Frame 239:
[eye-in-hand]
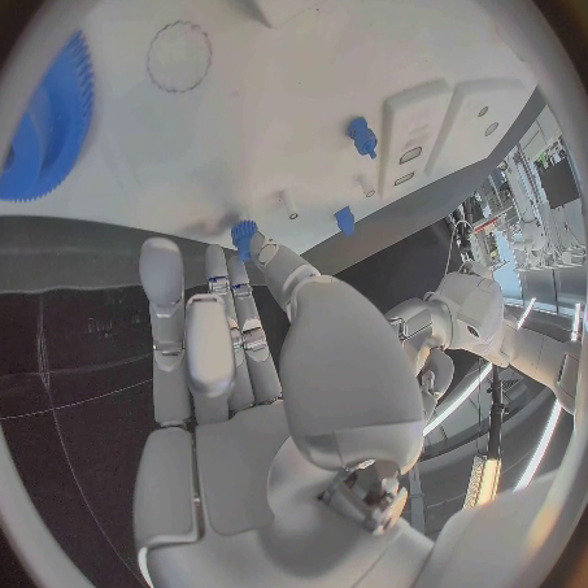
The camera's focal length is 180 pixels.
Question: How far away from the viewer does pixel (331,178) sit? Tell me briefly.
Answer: The distance from the camera to pixel (331,178) is 13.6 centimetres.

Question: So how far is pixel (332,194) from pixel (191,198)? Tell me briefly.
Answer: Straight-line distance, pixel (332,194) to pixel (191,198): 12.5 centimetres.

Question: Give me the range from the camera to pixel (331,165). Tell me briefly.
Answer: The camera sees pixel (331,165) at a depth of 12.1 centimetres.

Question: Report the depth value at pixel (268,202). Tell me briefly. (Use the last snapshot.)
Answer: The range from the camera to pixel (268,202) is 13.6 centimetres.

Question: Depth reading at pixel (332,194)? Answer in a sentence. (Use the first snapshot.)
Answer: Seen from the camera, pixel (332,194) lies at a depth of 15.9 centimetres.

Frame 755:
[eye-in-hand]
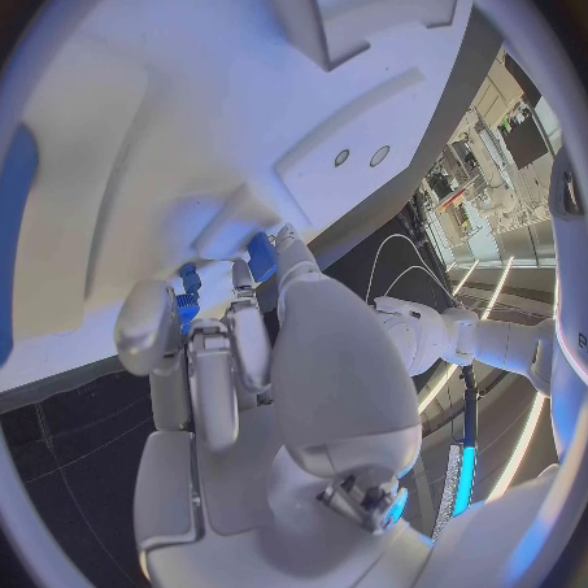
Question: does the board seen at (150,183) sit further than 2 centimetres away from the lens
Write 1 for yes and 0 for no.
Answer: 1

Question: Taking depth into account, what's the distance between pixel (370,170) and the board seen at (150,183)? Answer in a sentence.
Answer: Going straight from pixel (370,170) to the board seen at (150,183) covers 17.0 centimetres.

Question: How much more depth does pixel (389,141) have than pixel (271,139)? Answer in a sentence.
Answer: Seen from the camera, pixel (389,141) lies further off than pixel (271,139) by about 4.1 centimetres.

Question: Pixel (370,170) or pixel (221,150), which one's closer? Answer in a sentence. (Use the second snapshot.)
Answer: Between pixel (221,150) and pixel (370,170), the one that comes first in depth is pixel (221,150).

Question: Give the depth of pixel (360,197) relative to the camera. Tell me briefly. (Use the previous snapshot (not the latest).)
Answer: The range from the camera to pixel (360,197) is 18.1 centimetres.

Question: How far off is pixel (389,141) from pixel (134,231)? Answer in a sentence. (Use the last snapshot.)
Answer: The real-world distance between pixel (134,231) and pixel (389,141) is approximately 18.5 centimetres.

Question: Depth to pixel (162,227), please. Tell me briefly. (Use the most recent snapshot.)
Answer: The z-distance from the camera to pixel (162,227) is 7.3 centimetres.

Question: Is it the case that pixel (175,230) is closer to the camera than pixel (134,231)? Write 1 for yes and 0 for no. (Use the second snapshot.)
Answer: 0

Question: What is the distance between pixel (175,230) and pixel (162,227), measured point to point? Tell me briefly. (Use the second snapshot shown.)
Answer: The distance of pixel (175,230) from pixel (162,227) is about 0.9 centimetres.

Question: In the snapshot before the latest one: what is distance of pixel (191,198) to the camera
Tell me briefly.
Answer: The photo places pixel (191,198) at a depth of 9.5 centimetres.

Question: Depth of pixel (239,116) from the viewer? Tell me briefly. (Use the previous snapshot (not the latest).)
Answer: Pixel (239,116) sits 6.4 centimetres from the camera.

